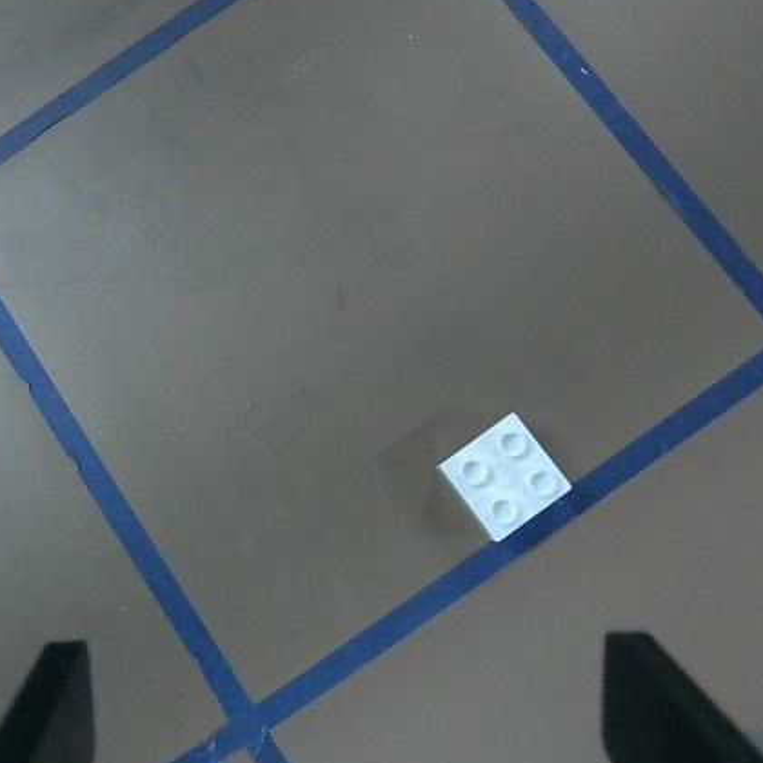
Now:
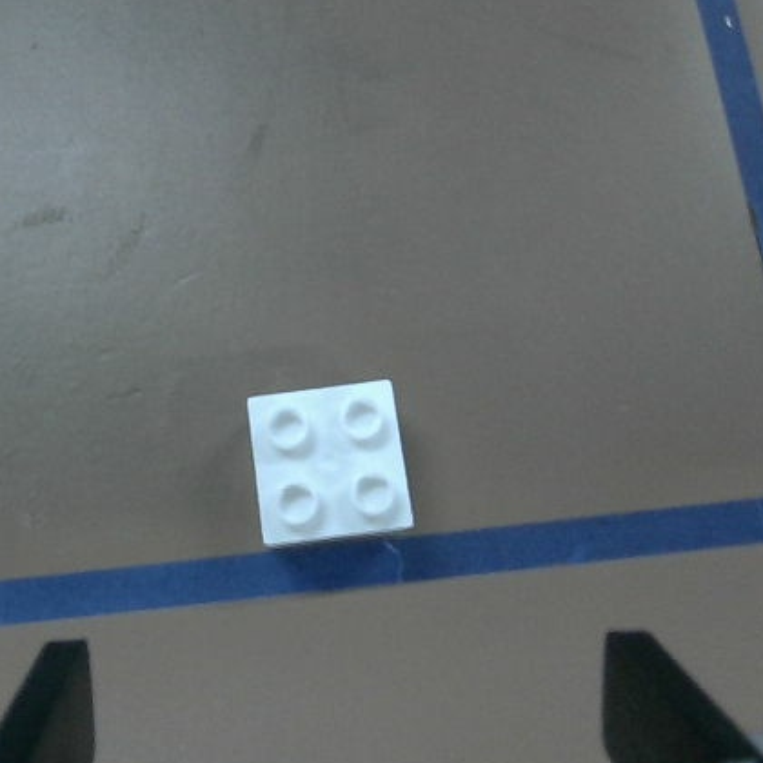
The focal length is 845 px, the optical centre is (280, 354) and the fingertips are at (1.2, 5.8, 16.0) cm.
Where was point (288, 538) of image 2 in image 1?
[507, 532]
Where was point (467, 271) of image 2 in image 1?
[511, 313]
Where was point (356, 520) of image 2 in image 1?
[540, 501]
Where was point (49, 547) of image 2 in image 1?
[365, 607]
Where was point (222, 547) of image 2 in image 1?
[463, 554]
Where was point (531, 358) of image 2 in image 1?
[576, 345]
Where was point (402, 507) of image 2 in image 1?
[561, 480]
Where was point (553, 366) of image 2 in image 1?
[590, 342]
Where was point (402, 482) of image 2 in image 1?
[554, 467]
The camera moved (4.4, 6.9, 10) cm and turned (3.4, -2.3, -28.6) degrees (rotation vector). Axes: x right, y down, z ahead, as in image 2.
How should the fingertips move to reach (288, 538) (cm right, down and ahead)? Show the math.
In image 1: (507, 532)
Lens distortion: small
Corrected for the turn = (507, 532) rotated by (-3.4, 2.3, 28.6) degrees = (418, 683)
Shift in y = 683 − 538 = 145 px
Pixels from centre = 683 − 354 = 329 px
Depth = (focal length × move down − pixels from centre × move ahead) / shift = (845 × 6.9 − 329 × 10) / 145 = (5830.5 − 3290) / 145 = 2540.5 / 145 = 17.5 cm
Right of the camera = (x − centre x) × depth / focal length = (288 − 280) × 17.5 / 845 = 0.2 cm
Down from the camera = (y − centre y) × depth / focal length = (538 − 354) × 17.5 / 845 = 3.8 cm
From the fingertips = (right, down, depth) − fingertips = (0.2, 3.8, 17.5) − (1.2, 5.8, 16.0) = (-1.0, -2.0, 1.5) cm
Would closing now pinch that exact spot? no
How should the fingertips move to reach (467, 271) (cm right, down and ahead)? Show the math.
In image 1: (511, 313)
Lens distortion: small
Corrected for the turn = (511, 313) rotated by (-3.4, 2.3, 28.6) degrees = (526, 487)
Shift in y = 487 − 271 = 216 px
Pixels from centre = 487 − 354 = 133 px
Depth = (focal length × move down − pixels from centre × move ahead) / shift = (845 × 6.9 − 133 × 10) / 216 = (5830.5 − 1330) / 216 = 4500.5 / 216 = 20.8 cm
Right of the camera = (x − centre x) × depth / focal length = (467 − 280) × 20.8 / 845 = 4.6 cm
Down from the camera = (y − centre y) × depth / focal length = (271 − 354) × 20.8 / 845 = -2.0 cm
From the fingertips = (right, down, depth) − fingertips = (4.6, -2.0, 20.8) − (1.2, 5.8, 16.0) = (3.4, -7.8, 4.8) cm
Would closing now pinch that exact spot? no
